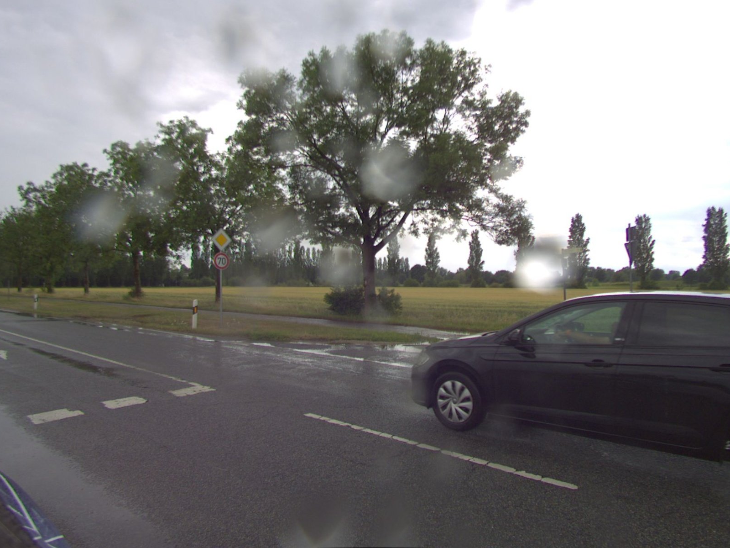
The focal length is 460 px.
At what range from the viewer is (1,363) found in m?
8.85

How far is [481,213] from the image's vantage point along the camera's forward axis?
20.1 metres

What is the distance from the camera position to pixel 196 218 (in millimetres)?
27169

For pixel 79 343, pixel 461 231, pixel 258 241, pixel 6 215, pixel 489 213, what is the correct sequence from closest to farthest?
1. pixel 79 343
2. pixel 489 213
3. pixel 461 231
4. pixel 258 241
5. pixel 6 215

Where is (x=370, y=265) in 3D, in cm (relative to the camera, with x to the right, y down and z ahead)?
(27, -40, 2150)

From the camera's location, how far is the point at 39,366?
27.8 feet

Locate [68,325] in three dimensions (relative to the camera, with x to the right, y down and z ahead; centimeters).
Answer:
(-1149, 195, 1803)

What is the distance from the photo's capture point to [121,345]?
468 inches

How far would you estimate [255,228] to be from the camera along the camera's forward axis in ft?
99.7

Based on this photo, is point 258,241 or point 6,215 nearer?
point 258,241

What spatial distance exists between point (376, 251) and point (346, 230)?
194 centimetres

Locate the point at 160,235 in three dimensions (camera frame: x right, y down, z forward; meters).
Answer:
(-13.42, -2.45, 30.38)

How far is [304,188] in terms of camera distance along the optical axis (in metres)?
21.3

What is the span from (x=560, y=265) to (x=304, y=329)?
9101mm

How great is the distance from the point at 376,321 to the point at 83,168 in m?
33.7

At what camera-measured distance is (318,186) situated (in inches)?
888

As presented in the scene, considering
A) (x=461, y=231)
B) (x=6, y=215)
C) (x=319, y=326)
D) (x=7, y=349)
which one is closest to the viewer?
(x=7, y=349)

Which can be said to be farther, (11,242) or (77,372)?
(11,242)

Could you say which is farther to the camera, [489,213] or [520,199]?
[489,213]

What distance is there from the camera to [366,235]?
20353 mm

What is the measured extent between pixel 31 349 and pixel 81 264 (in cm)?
4412

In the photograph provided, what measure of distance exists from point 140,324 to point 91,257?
1094 inches

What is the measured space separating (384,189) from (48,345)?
41.4 feet
